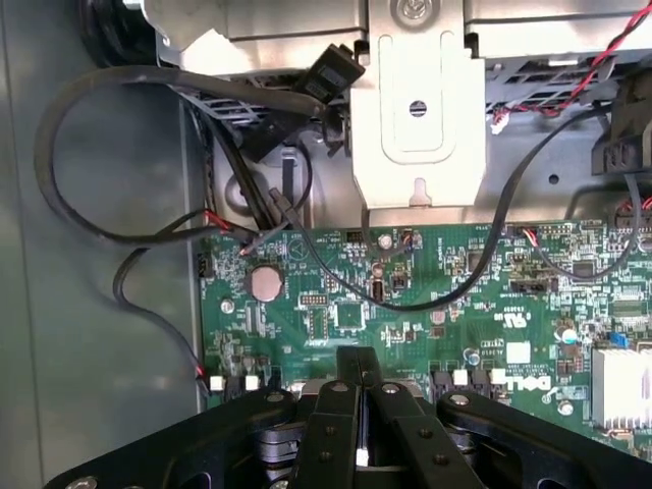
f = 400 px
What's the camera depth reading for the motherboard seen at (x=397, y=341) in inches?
9.2 inches
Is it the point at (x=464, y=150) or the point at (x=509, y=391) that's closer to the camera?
the point at (x=464, y=150)
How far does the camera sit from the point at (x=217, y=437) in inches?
3.4 inches
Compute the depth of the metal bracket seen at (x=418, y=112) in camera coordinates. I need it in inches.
5.7 inches
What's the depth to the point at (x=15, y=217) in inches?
4.5 inches
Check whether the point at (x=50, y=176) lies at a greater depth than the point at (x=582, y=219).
nope
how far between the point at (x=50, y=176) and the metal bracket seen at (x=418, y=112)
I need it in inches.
4.8 inches
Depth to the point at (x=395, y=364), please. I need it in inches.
9.3 inches
